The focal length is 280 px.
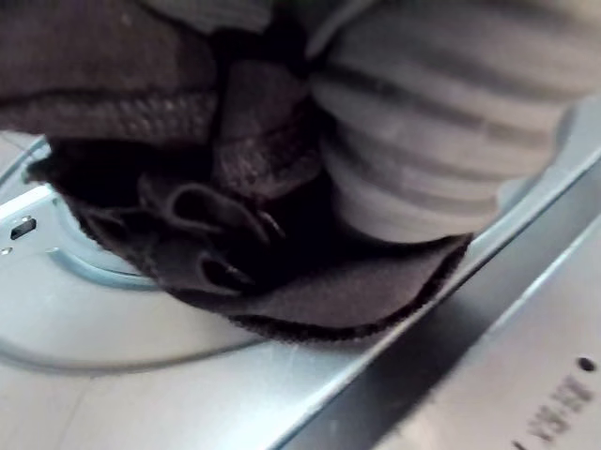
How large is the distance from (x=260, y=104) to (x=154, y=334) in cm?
8.7

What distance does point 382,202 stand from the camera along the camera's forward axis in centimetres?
6.3

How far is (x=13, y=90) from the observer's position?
51 mm

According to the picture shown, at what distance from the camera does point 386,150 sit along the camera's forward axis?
0.06 m

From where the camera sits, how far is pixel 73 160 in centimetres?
6.6

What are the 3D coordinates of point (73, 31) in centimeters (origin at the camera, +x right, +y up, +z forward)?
(-4.1, 3.5, 4.9)

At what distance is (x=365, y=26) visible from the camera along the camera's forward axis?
49 millimetres

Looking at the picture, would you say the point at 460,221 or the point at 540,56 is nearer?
the point at 540,56

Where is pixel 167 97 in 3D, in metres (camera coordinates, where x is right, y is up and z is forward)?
(-0.027, 0.027, 0.055)

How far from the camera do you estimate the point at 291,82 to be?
0.186 ft

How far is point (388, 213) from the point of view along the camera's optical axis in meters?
0.06

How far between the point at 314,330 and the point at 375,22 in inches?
2.76

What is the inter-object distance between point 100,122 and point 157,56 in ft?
0.06

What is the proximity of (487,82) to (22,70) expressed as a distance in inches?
3.21

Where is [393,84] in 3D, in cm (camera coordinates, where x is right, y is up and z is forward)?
(1.6, 2.7, 5.1)

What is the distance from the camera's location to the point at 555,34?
4.3 cm

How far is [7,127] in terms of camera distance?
0.06 meters

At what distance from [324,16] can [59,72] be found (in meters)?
0.06

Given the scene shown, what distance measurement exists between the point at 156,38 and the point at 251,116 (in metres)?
0.02
